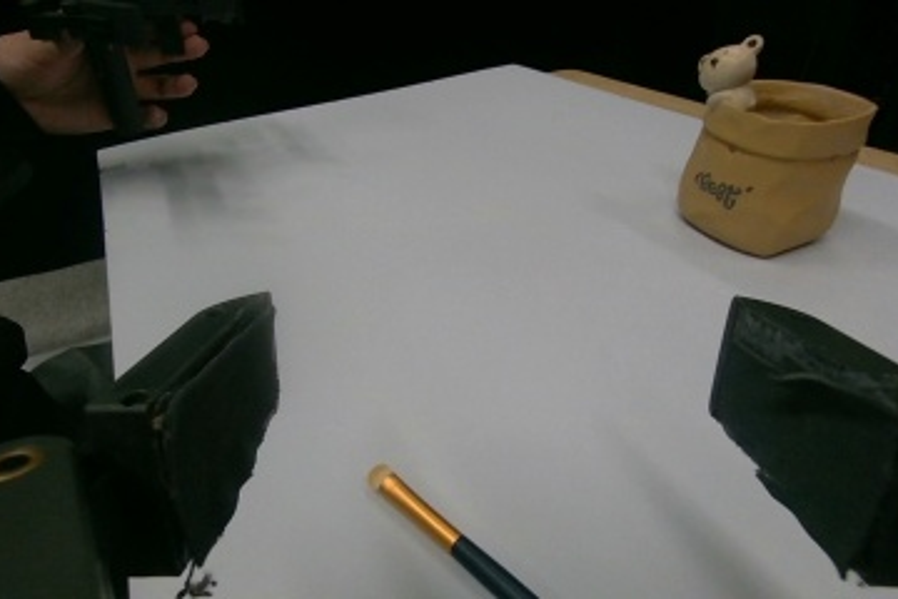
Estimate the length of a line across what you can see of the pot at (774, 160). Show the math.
True size ≈ 10.1 cm
Opposite edges: (725, 242), (791, 83)
Apparent size = √((791 - 725)² + (242 - 83)²) = 172 px
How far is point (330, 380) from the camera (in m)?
0.248
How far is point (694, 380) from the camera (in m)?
0.232
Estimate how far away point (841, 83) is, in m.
1.474
